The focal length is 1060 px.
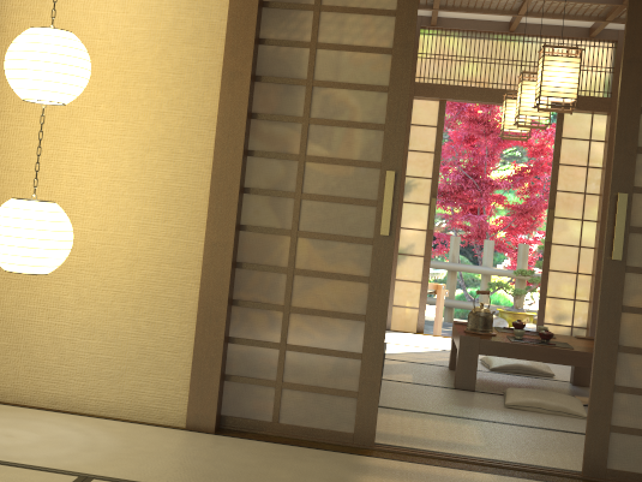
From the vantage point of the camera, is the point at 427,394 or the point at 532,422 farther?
the point at 427,394

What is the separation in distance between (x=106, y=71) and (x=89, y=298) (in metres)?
1.09

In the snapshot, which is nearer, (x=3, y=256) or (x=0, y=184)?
(x=3, y=256)

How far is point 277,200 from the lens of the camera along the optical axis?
5.09 meters

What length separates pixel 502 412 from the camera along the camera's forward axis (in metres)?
6.41

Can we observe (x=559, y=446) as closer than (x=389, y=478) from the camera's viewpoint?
No

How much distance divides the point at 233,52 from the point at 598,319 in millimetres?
2060

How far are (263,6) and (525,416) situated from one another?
9.51ft

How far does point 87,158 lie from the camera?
503 centimetres

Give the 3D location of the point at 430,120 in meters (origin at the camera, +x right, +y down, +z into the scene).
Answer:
(1.04, -1.16, 10.33)

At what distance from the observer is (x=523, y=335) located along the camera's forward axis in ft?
25.0

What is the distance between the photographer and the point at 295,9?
506cm

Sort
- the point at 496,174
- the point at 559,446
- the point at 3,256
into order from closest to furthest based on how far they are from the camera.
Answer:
the point at 3,256 < the point at 559,446 < the point at 496,174

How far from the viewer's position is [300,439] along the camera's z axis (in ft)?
16.7

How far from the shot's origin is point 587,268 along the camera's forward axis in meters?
10.3

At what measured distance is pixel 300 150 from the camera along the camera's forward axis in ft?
16.6

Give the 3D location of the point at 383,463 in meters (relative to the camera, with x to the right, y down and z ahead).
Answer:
(0.27, 0.97, 4.76)

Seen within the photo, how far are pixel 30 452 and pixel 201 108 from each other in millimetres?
1764

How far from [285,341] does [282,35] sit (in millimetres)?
1464

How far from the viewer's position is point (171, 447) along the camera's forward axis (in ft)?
14.9

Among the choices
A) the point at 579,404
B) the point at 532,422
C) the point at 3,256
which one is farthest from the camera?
the point at 579,404

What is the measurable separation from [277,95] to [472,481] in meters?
1.95

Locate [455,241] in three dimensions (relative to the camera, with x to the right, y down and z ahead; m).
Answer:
(1.59, -0.01, 12.89)
